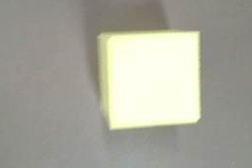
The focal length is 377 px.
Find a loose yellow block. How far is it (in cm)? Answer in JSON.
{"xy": [152, 81], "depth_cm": 24.9}
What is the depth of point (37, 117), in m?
0.307
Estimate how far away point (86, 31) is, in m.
0.305
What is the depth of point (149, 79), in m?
0.248
